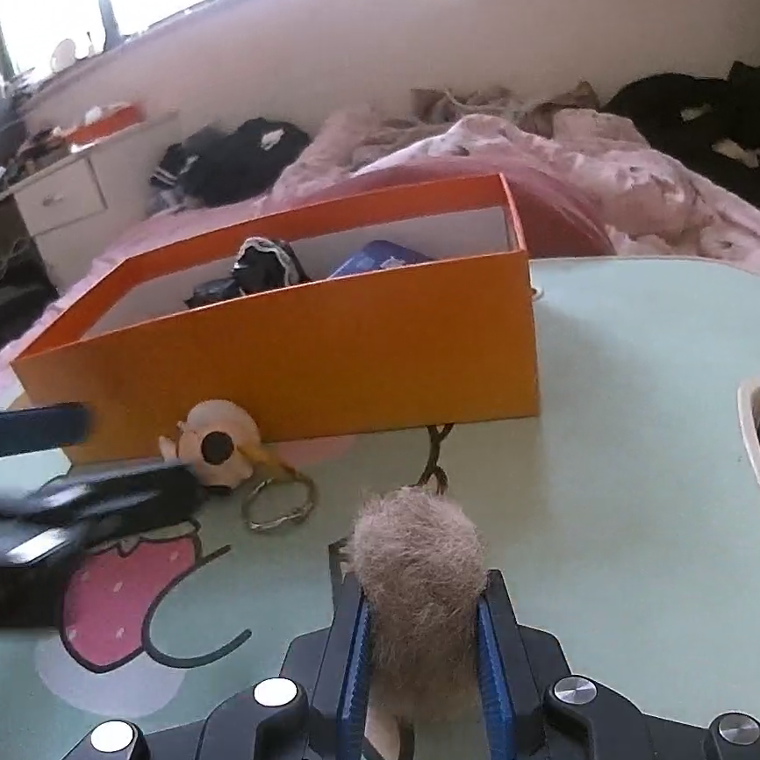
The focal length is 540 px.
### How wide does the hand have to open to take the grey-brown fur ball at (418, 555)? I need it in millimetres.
About 22 millimetres.

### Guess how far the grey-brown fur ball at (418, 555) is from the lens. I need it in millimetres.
About 109 millimetres.

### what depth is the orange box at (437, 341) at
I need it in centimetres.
About 18.6 centimetres.

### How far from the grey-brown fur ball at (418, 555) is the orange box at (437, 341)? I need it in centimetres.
About 9.7 centimetres.

